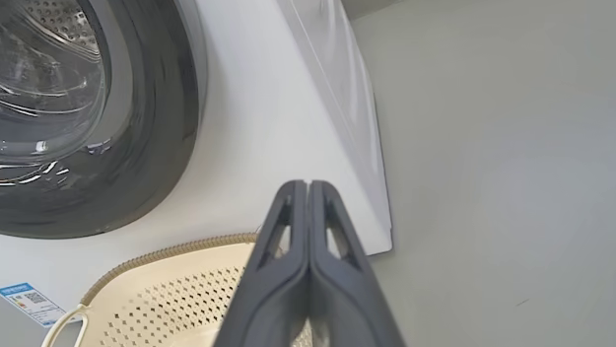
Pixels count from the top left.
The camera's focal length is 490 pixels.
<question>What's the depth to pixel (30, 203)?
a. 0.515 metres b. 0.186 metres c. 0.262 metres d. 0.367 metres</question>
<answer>a. 0.515 metres</answer>
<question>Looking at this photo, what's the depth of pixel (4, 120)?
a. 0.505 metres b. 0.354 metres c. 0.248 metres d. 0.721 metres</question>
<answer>a. 0.505 metres</answer>
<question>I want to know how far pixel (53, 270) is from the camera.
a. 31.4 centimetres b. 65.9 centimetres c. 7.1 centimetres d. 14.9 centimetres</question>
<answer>b. 65.9 centimetres</answer>
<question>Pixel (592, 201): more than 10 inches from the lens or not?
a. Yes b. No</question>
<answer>a. Yes</answer>
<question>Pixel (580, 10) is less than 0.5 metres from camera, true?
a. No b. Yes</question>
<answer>a. No</answer>
